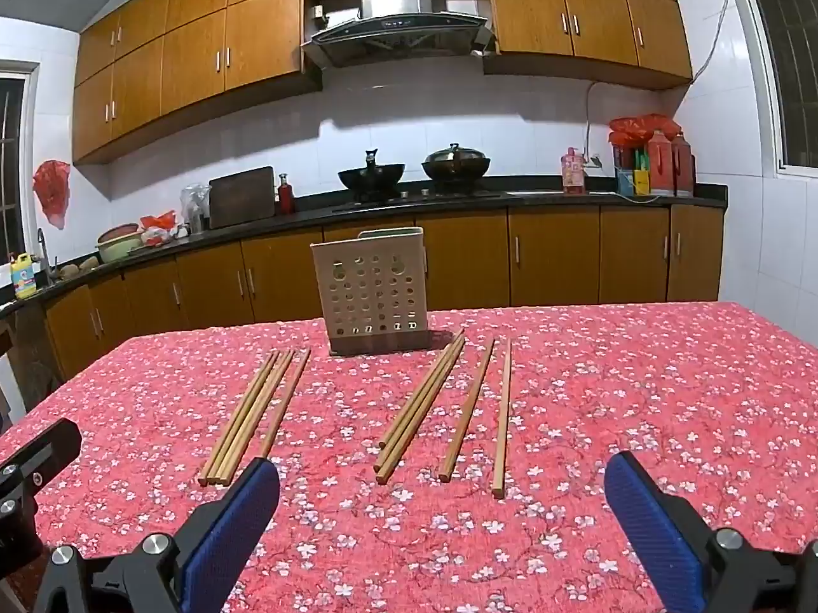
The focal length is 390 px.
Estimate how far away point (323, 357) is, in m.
0.49
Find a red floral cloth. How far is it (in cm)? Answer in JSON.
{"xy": [424, 582], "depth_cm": 19.0}
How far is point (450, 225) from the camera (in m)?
1.53
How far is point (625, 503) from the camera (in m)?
0.10
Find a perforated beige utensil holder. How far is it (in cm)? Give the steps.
Pixel: (371, 278)
Edge pixels: (320, 297), (424, 287)
Apparent span = √((424 − 320)² + (297 − 287)²) = 104 px
Physical span ≈ 12.8 cm
Distance = focal length × physical span / apparent span = 390 × 12.8 / 104 = 48.0 cm
